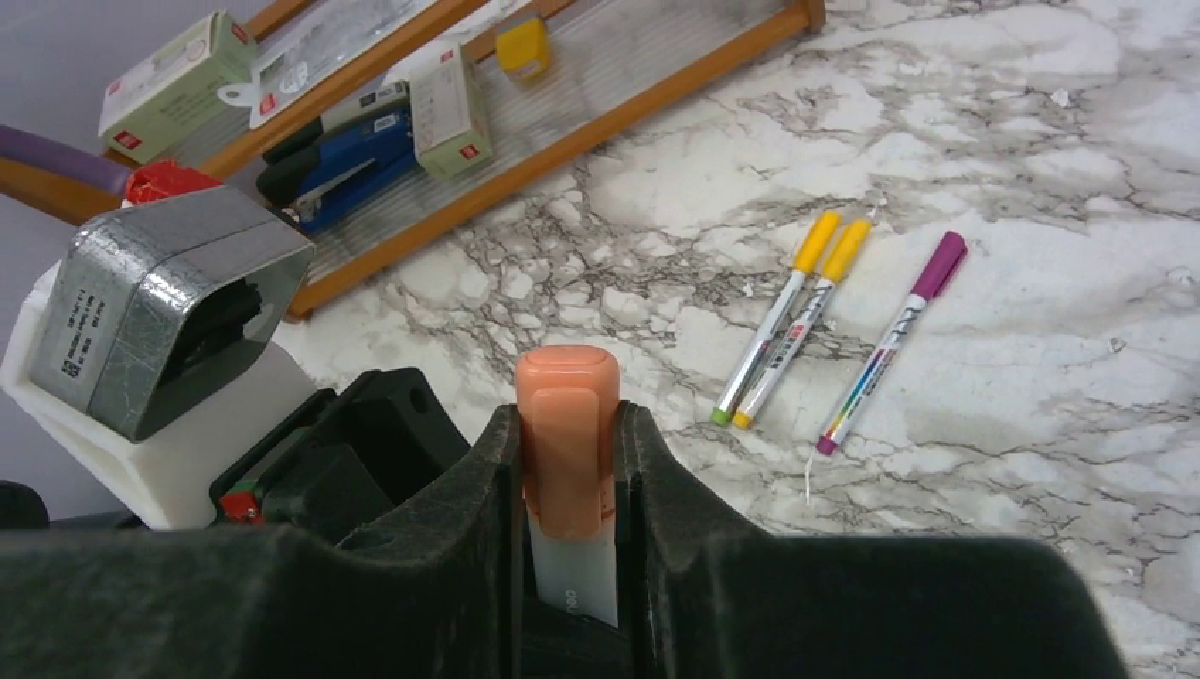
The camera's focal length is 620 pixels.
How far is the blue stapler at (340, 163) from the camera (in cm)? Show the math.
Real size ≈ 6.2 cm
Endpoints: (327, 135), (358, 203)
Apparent size = √((358 - 327)² + (203 - 135)²) = 75 px
Distance = focal length × real size / apparent size = 620 × 6.2 / 75 = 51.3 cm
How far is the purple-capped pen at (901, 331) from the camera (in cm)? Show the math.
Real size ≈ 14.0 cm
Endpoints: (825, 453), (961, 236)
Apparent size = √((961 - 825)² + (453 - 236)²) = 256 px
Distance = focal length × real size / apparent size = 620 × 14.0 / 256 = 33.9 cm
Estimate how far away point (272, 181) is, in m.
0.528
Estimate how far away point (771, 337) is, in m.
0.359
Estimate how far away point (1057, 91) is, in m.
0.348
